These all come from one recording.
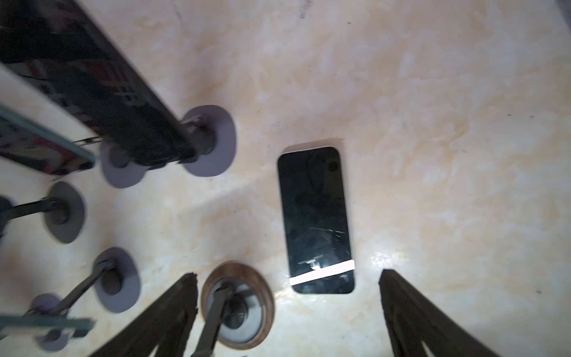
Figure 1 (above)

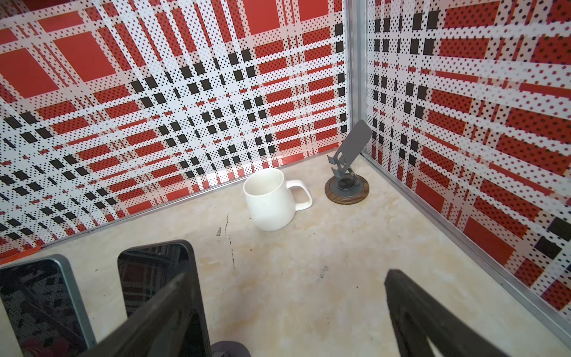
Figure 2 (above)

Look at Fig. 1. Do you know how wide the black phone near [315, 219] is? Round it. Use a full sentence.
To fit around the black phone near [315, 219], the fingers should spread 7 centimeters.

